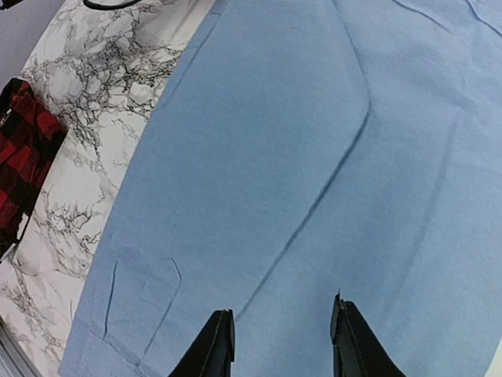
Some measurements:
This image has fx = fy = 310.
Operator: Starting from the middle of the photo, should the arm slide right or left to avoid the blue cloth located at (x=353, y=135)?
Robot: left
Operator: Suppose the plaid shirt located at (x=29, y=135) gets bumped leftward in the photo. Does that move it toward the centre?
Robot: no
